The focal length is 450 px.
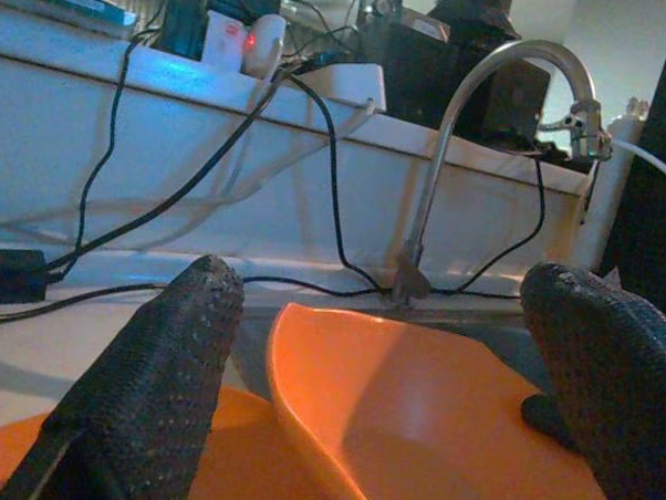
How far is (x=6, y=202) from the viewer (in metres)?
0.395

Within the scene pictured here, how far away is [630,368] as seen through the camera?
0.068m

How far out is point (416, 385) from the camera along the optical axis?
0.273 m

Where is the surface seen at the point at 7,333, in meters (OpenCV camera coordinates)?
(-0.245, 0.063, 0.342)

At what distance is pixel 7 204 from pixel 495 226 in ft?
2.065

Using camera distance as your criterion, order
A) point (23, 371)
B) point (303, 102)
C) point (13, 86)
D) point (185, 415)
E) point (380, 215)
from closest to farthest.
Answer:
point (185, 415) < point (23, 371) < point (13, 86) < point (303, 102) < point (380, 215)

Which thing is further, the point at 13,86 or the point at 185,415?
the point at 13,86

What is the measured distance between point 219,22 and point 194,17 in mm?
27

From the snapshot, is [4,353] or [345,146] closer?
[4,353]

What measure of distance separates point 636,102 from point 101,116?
27.45 inches

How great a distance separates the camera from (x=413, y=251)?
57.8 centimetres

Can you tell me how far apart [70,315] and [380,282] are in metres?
0.364

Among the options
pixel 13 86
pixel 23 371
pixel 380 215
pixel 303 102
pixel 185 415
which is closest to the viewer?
pixel 185 415

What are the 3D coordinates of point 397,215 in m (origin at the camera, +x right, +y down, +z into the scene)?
(0.086, -0.046, 0.594)

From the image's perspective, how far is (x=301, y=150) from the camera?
506 mm

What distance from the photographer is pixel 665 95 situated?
1.931 ft

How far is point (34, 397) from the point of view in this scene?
284mm

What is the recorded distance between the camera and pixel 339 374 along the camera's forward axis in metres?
0.265

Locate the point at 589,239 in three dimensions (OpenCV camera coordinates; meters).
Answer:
(0.402, -0.016, 0.692)

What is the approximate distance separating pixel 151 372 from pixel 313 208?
0.480 meters

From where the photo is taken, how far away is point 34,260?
1.313 feet

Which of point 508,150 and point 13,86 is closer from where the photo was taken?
point 13,86

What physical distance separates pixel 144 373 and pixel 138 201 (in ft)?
1.364
